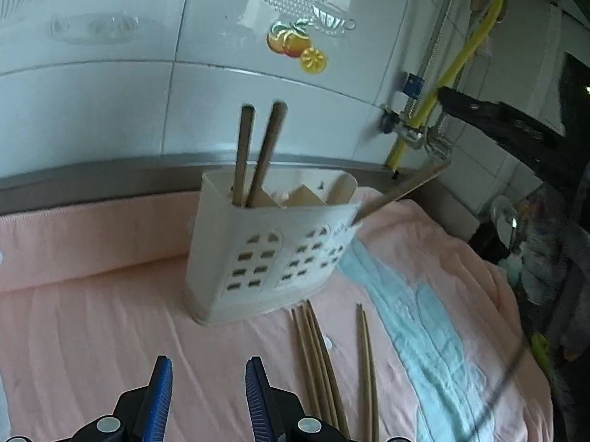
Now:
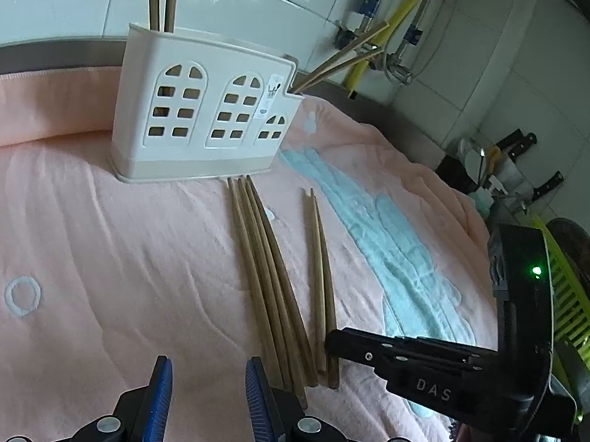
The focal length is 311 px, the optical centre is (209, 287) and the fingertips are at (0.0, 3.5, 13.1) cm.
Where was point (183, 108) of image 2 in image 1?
[259, 266]
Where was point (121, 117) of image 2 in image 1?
[197, 268]
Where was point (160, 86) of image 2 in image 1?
[240, 253]
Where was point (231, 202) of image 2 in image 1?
[296, 337]
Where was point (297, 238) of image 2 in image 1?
[351, 366]
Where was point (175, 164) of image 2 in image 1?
[248, 305]
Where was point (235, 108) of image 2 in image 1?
[304, 255]
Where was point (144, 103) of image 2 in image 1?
[225, 268]
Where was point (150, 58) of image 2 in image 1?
[233, 232]
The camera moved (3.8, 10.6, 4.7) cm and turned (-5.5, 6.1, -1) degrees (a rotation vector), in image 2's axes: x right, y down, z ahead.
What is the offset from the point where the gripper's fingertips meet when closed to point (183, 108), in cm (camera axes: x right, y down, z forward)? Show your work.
Same point in image 1: (259, 266)
Lens distortion: too large to triangulate
Estimated depth ≈ 23.0 cm
Right of the camera ≈ -2.1 cm
Down from the camera ≈ -15.1 cm
Offset = (right, down, depth) − fingertips = (-2.1, -15.1, 23.0) − (0.0, 3.5, 13.1) = (-2.1, -18.6, 9.9) cm
Between the fingers? no
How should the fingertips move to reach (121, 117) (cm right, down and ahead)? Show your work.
Same point in image 1: (197, 268)
Lens distortion: too large to triangulate
Estimated depth ≈ 23.9 cm
Right of the camera ≈ -7.9 cm
Down from the camera ≈ -15.2 cm
Offset = (right, down, depth) − fingertips = (-7.9, -15.2, 23.9) − (0.0, 3.5, 13.1) = (-7.9, -18.7, 10.8) cm
Between the fingers? no
